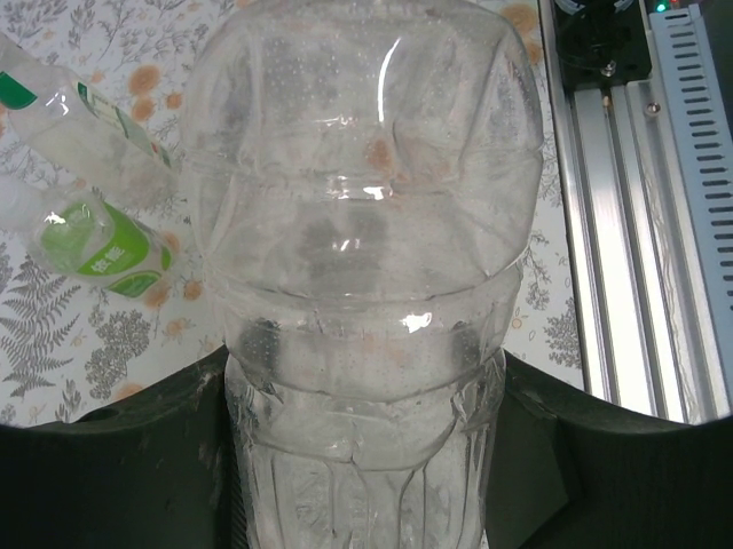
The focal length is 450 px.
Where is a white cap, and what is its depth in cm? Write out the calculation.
Pixel: (21, 200)
Opposite edges: (21, 182), (21, 231)
Size in pixels = 231 - 182 = 49 px
True size ≈ 3.2 cm
Depth = focal length · true size / size in pixels = 450 · 3.2 / 49 = 29.4 cm
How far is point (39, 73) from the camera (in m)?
0.316
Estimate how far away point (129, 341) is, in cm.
41.7
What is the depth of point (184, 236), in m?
0.436
